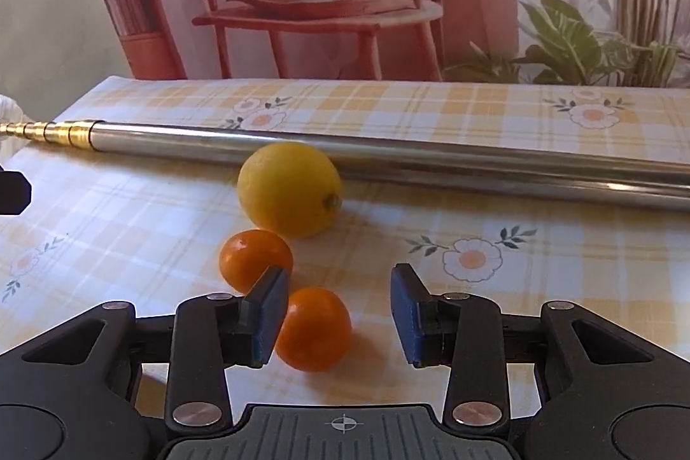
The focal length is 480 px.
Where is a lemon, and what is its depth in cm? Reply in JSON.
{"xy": [288, 185], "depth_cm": 25.1}
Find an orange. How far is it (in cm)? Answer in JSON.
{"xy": [316, 334], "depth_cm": 19.2}
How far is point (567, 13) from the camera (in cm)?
56.1
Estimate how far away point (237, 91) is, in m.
0.467
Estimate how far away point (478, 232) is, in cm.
25.2
